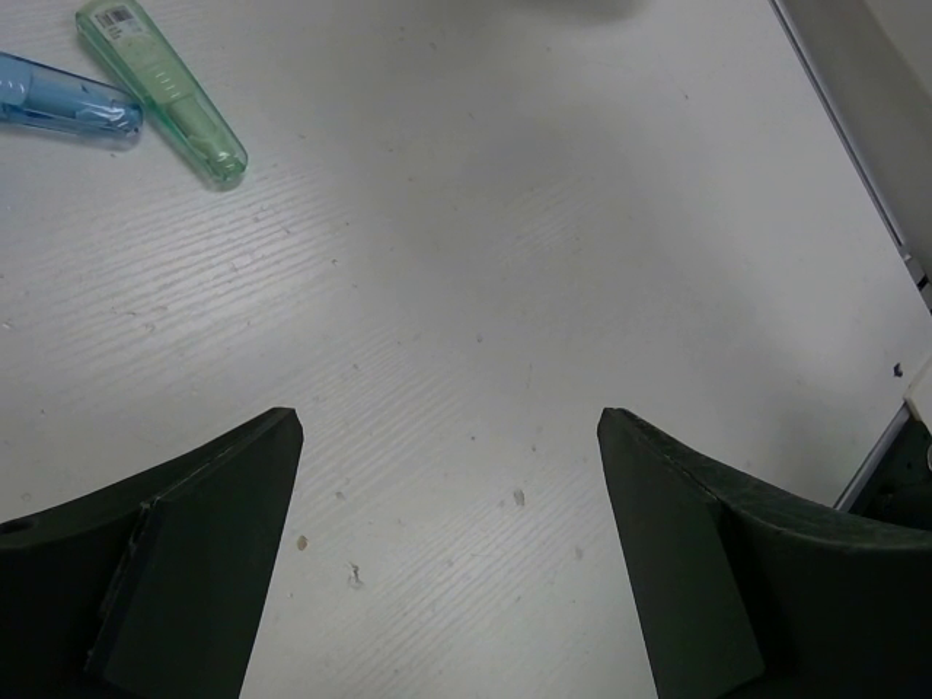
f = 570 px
The sideways direction that takes the gripper toward the green marker at (118, 28) is left.
Seen from the camera, the offset of the blue marker at (40, 95) from the green marker at (118, 28) is 1.9 centimeters to the left, 3.5 centimeters down and 1.6 centimeters back.
